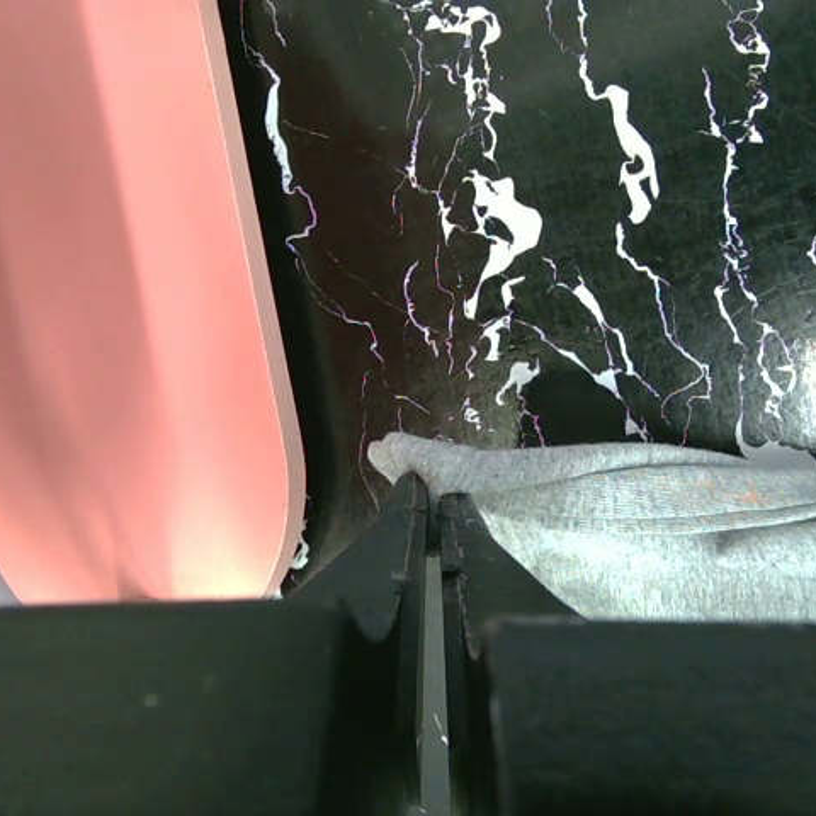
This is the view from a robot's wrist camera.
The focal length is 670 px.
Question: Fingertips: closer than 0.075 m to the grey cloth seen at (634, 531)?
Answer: no

